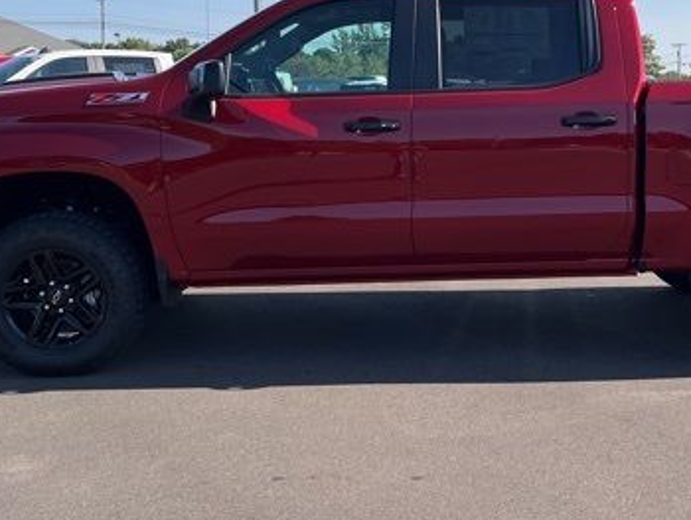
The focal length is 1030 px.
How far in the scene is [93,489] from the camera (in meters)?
4.19

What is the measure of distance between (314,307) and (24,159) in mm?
2402

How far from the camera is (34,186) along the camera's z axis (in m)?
5.74

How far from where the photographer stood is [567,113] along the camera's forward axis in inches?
206

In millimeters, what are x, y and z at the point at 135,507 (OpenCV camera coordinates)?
(-781, 922, 4012)

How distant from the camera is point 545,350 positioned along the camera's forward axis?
5.89m

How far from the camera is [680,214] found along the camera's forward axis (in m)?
5.34

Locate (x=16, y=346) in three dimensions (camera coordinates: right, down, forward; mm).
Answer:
(-1725, 452, 5660)

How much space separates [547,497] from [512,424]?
0.82 metres

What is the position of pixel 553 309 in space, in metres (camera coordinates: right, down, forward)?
(1.42, 0.34, 6.93)

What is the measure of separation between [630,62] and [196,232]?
247 centimetres

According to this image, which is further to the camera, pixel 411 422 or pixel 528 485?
pixel 411 422

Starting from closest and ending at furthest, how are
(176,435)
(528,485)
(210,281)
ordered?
(528,485), (176,435), (210,281)

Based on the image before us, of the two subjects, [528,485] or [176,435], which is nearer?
[528,485]

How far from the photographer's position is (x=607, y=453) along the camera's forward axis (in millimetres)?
4319

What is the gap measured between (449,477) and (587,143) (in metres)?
2.03

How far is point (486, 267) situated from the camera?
5.51 m

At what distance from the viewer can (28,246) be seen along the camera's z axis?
18.2 feet

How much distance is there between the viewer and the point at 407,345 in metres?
6.13

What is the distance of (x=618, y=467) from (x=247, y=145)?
2.47 m

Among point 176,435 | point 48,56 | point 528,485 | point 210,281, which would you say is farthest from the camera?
point 48,56

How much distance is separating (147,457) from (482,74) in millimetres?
2568

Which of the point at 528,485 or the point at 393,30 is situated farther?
the point at 393,30
